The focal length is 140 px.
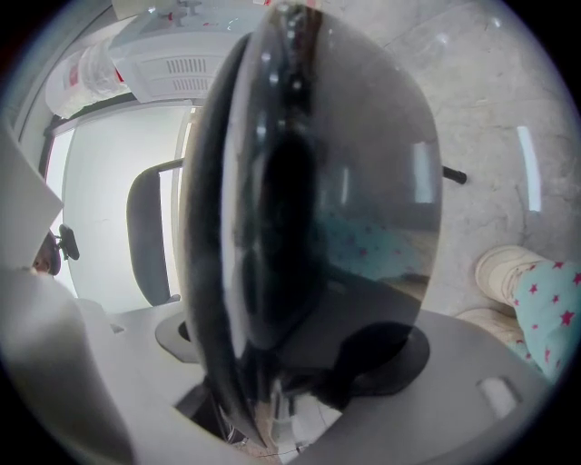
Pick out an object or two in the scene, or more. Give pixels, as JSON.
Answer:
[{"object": "seat", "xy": [300, 210]}]

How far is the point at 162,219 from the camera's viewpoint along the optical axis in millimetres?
654

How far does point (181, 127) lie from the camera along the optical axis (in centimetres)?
61.1

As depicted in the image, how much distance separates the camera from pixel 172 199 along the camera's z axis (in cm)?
66.4

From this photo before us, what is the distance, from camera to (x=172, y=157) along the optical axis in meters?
0.626
